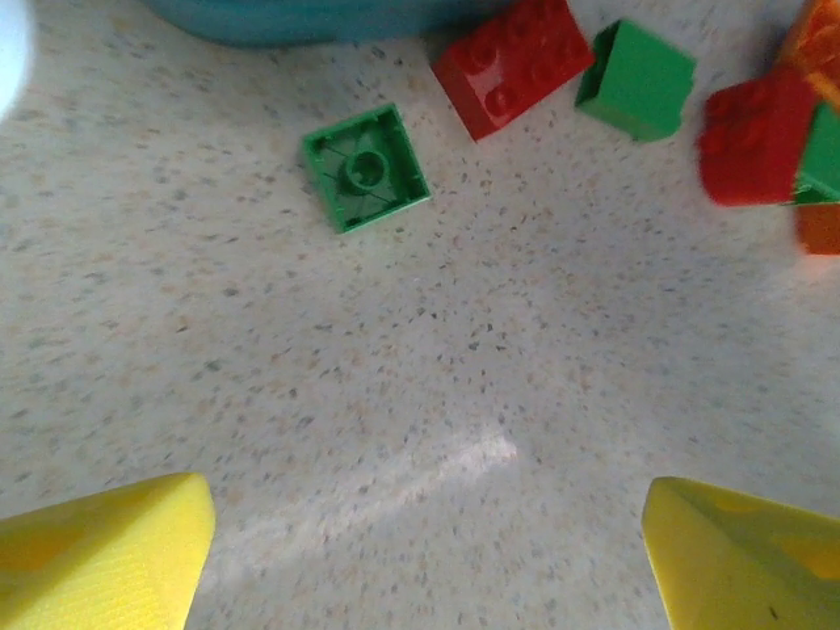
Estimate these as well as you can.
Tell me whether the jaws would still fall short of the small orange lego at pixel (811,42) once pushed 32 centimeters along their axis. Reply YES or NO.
NO

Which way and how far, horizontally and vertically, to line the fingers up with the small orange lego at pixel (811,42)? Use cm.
15.5 centimeters right, 7.8 centimeters up

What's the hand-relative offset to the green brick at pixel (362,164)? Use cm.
2.2 centimeters left, 4.1 centimeters up, 10.3 centimeters forward

